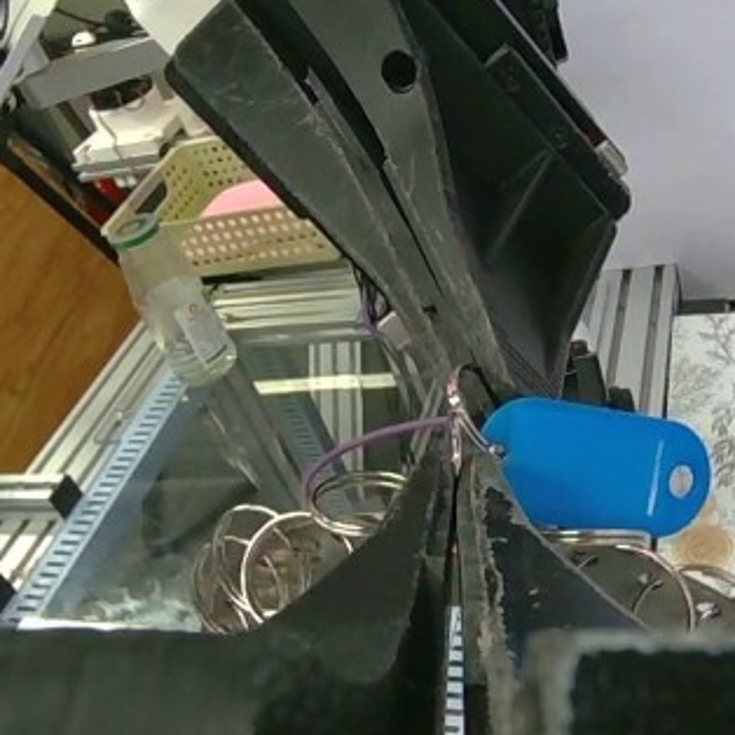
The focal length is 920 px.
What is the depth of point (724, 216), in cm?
81.2
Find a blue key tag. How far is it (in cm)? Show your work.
Pixel: (588, 469)
Edges: (585, 527), (605, 409)
Size in pixels = √((605 − 585)² + (527 − 409)²) = 120 px
Actual size ≈ 2.1 cm
Depth = focal length × actual size ÷ size in pixels = 920 × 2.1 ÷ 120 = 16.1 cm
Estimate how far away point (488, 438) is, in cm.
15.8
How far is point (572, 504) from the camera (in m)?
0.157
